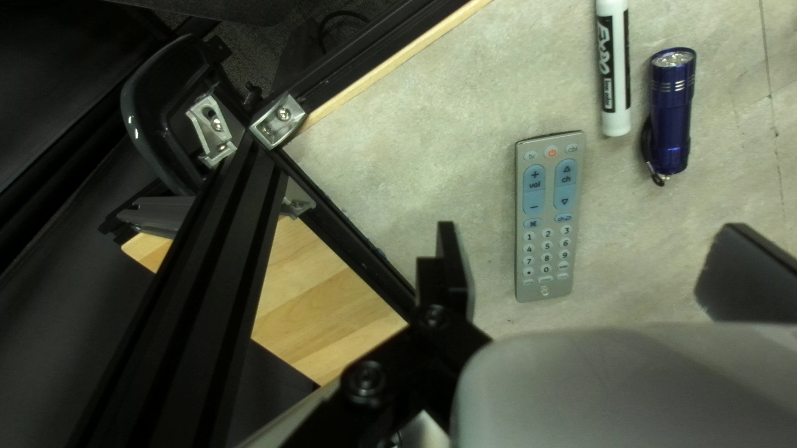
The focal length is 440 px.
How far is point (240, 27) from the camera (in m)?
1.074
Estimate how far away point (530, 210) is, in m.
0.330
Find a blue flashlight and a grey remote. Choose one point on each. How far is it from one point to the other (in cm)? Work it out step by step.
Blue flashlight: pixel (665, 132), depth ≈ 30.7 cm
Grey remote: pixel (549, 154), depth ≈ 30.7 cm
Gap in the image plane ≈ 8.2 cm
Depth gap = 30.7 − 30.7 = 0.0 cm
Distance = √(gap in the image plane² + depth gap²) = √(8.2² + 0.0²) = 8.2 cm
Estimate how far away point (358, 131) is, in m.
0.303
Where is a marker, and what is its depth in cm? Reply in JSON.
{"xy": [618, 24], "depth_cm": 26.0}
